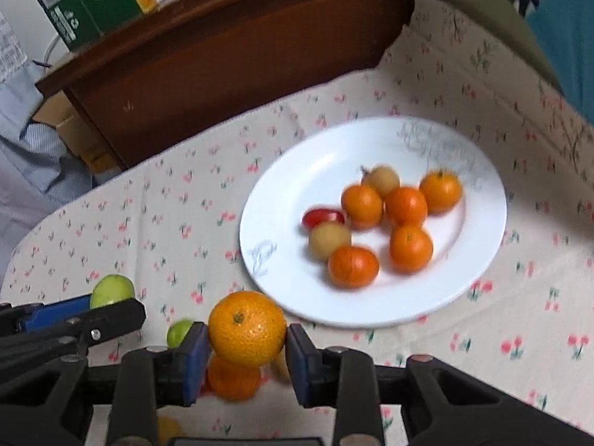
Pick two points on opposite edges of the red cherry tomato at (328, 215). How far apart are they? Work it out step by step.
Physical span: about 3.0 cm
Opposite edges: (302, 221), (343, 213)
Span in the image = sqrt((343 - 302)^2 + (221 - 213)^2) = 42 px
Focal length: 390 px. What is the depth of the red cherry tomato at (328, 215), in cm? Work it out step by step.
Distance = focal length * physical span / span in the image = 390 * 3.0 / 42 = 27.9 cm
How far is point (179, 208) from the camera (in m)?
0.385
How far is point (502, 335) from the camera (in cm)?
18.3
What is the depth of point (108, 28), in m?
0.377
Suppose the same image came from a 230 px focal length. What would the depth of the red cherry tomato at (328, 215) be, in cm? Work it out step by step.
Distance = focal length * physical span / span in the image = 230 * 3.0 / 42 = 16.4 cm
